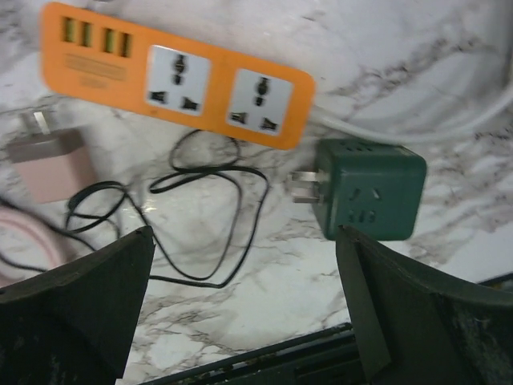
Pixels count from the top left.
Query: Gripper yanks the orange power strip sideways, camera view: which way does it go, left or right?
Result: right
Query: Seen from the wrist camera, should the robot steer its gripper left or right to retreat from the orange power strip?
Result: right
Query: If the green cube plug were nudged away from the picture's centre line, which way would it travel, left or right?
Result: right
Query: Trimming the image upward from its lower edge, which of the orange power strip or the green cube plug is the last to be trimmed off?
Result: the orange power strip
